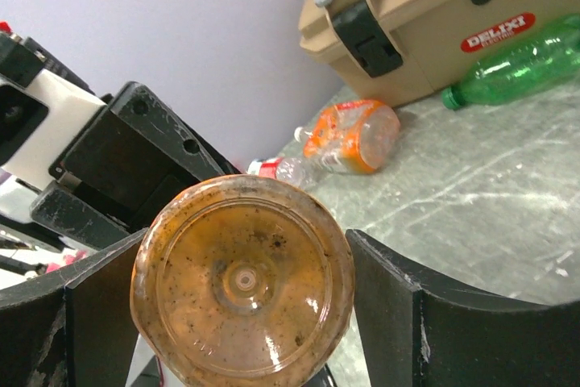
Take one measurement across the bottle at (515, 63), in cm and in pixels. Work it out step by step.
Actual size ≈ 6.4 cm
Edge pixels: (506, 46), (532, 93)
Size in the image = √((532 - 506)² + (93 - 46)²) = 54 px
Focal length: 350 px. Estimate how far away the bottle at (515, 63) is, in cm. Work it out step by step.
Depth = focal length · actual size / size in the image = 350 · 6.4 / 54 = 41.5 cm
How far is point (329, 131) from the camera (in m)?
0.594
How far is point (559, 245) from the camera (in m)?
0.329
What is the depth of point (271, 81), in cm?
69.9
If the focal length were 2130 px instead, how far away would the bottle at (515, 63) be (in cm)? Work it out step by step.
Depth = focal length · actual size / size in the image = 2130 · 6.4 / 54 = 252.4 cm
